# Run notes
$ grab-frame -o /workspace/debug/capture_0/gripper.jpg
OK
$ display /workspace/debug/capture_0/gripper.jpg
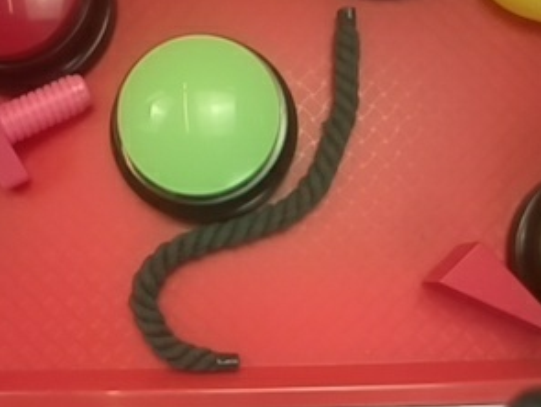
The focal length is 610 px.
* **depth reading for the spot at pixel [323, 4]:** 312 millimeters
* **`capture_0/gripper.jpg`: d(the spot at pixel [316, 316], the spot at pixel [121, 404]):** 100 millimeters
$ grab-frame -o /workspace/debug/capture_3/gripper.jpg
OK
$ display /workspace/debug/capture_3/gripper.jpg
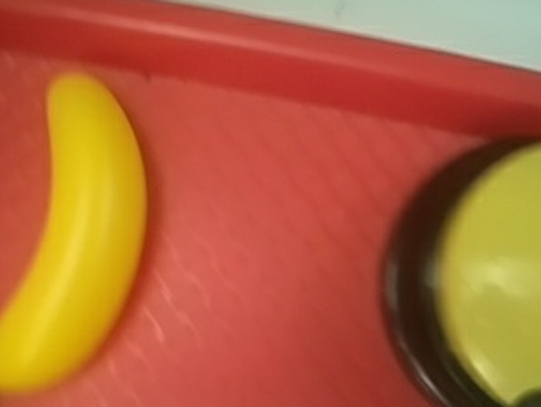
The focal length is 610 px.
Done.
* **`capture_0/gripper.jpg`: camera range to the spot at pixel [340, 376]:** 278 millimeters
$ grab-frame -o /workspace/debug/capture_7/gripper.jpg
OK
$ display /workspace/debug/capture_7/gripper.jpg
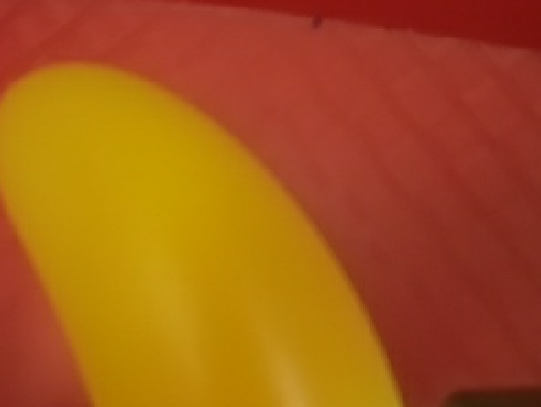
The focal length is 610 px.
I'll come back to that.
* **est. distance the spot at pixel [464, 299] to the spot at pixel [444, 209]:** 15 millimeters
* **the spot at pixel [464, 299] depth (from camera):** 95 millimeters
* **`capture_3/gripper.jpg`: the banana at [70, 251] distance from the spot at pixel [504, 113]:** 124 millimeters
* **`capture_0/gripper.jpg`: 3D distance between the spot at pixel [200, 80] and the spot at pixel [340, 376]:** 150 millimeters
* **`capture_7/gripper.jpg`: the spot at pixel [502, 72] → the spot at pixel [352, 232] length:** 37 millimeters
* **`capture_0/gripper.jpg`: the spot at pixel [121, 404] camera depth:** 274 millimeters
